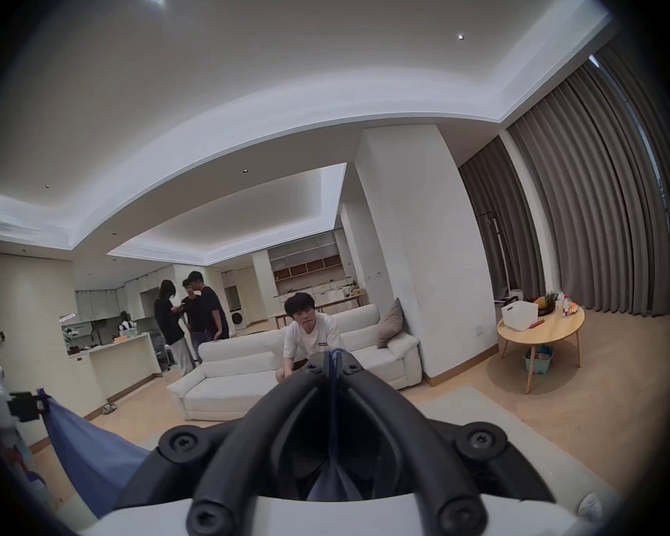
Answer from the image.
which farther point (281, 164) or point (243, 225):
Point (243, 225)
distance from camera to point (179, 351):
2.10 metres
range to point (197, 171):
1.50 metres
